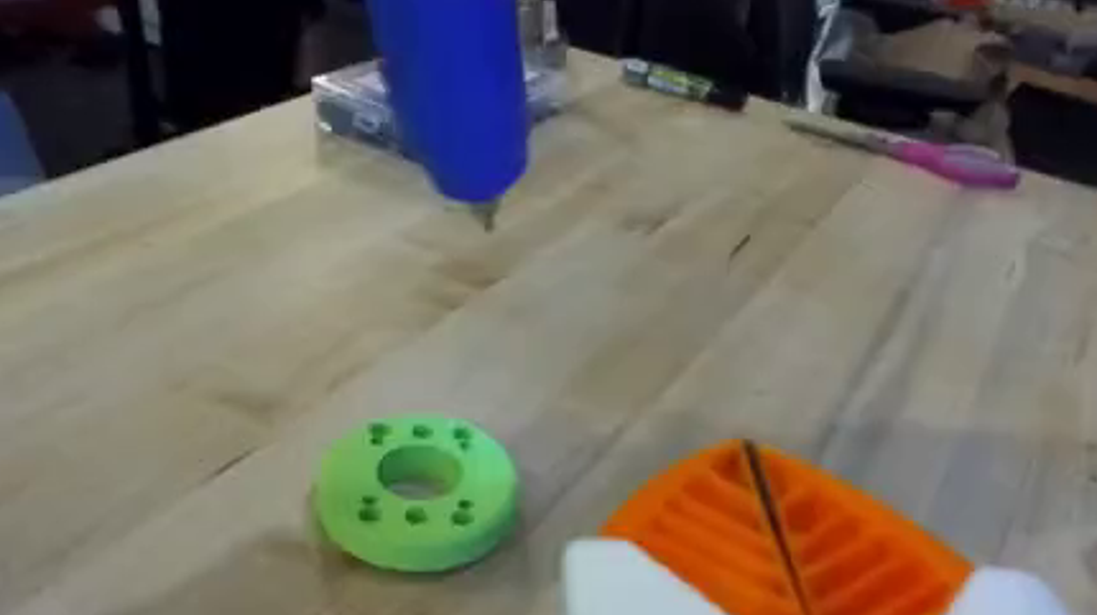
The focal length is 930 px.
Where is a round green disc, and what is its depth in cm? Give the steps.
Pixel: (414, 478)
Edges: (315, 492), (514, 492)
Size in the image = 514 - 315 = 199 px
Real size ≈ 8.5 cm
Depth = focal length * real size / size in the image = 930 * 8.5 / 199 = 39.7 cm
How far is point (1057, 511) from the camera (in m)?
0.46
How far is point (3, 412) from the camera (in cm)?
44.4
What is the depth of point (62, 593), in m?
0.36
